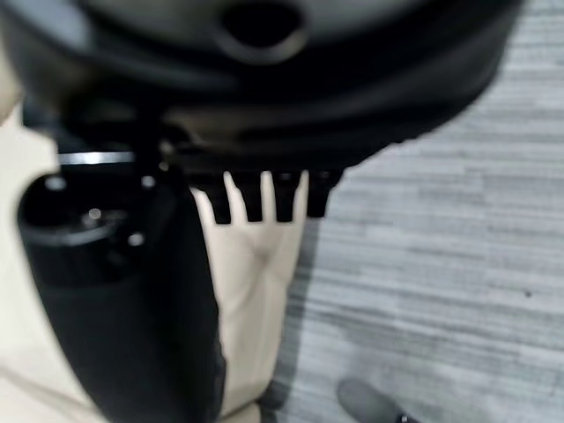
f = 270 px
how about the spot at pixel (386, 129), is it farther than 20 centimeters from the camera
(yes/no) no
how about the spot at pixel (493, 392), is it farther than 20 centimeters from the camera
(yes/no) yes
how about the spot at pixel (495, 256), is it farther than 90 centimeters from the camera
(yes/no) no
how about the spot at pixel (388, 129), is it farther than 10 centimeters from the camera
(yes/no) no
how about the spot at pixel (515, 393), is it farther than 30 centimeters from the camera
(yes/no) yes
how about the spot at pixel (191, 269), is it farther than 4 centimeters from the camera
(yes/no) yes
